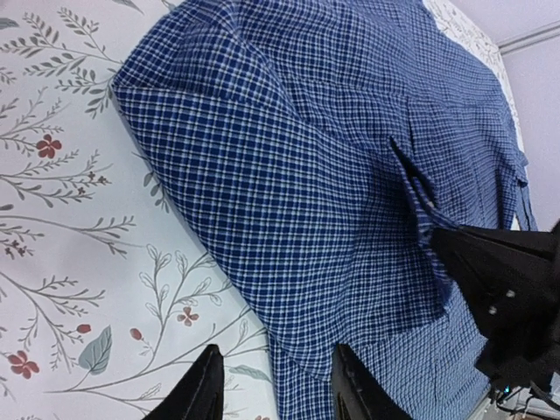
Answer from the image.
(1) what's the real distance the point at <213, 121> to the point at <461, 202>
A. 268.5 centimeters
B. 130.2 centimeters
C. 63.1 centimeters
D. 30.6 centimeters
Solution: D
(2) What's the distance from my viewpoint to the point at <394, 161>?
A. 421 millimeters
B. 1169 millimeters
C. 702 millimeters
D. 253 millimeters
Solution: D
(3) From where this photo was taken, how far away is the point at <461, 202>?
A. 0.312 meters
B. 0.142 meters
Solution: A
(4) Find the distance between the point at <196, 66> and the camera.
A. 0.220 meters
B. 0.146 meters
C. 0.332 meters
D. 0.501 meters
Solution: B
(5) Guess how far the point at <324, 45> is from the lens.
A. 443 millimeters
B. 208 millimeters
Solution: B
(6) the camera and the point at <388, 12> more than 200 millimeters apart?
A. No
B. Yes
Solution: B
